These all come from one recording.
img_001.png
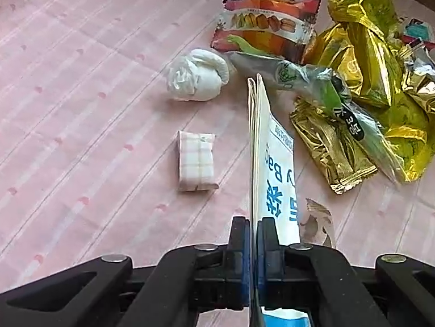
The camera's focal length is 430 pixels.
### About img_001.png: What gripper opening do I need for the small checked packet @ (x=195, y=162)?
2.3 cm

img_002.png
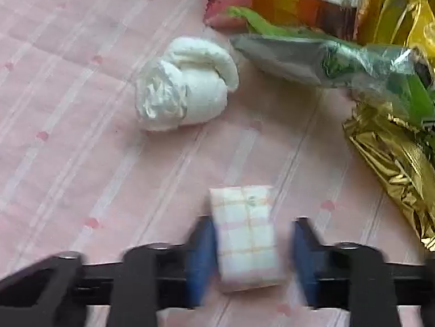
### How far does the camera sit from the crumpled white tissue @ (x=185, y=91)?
17.3 cm

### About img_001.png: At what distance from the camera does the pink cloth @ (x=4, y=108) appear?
27.2 cm

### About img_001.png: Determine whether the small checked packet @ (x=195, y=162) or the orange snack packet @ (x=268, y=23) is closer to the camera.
the small checked packet

